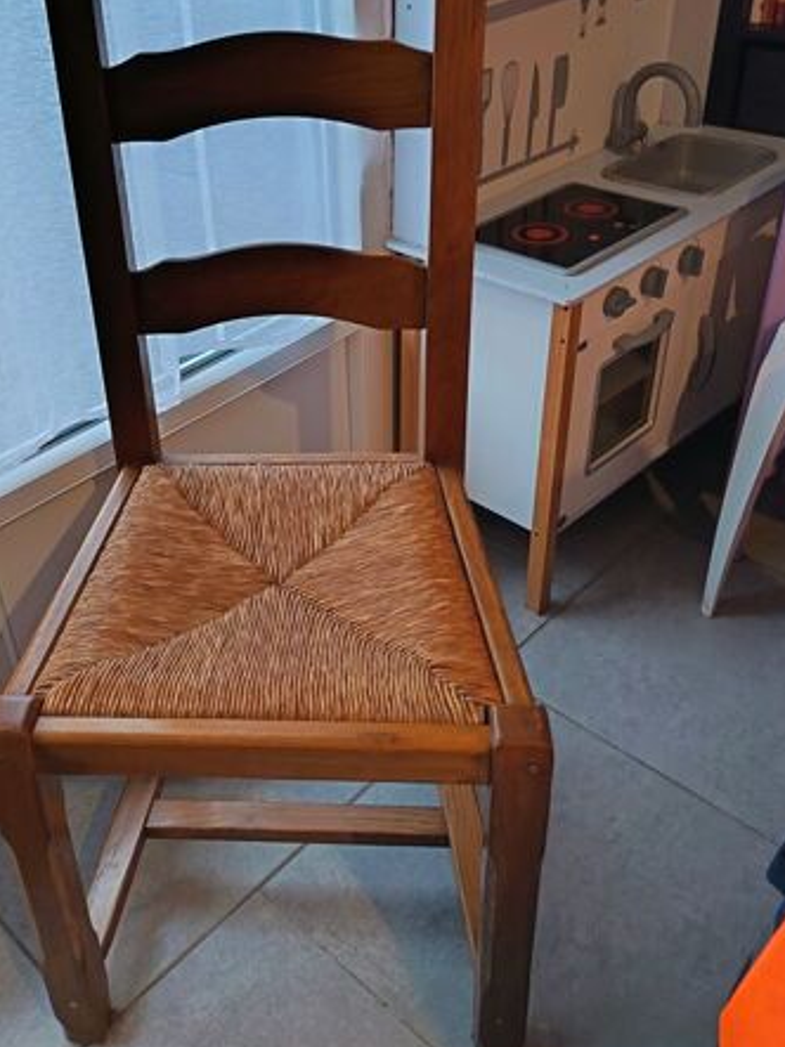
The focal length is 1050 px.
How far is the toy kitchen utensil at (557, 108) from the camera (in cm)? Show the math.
Opposite edges: (563, 53), (554, 151)
True span ≈ 14.3 cm
Apparent span = √((563 - 554)² + (151 - 53)²) = 98 px
Depth = focal length · true span / apparent span = 1050 · 14.3 / 98 = 153.2 cm
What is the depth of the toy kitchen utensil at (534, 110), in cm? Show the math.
Opposite edges: (536, 62), (530, 158)
True span ≈ 13.8 cm
Apparent span = √((536 - 530)² + (158 - 62)²) = 96 px
Depth = focal length · true span / apparent span = 1050 · 13.8 / 96 = 150.9 cm
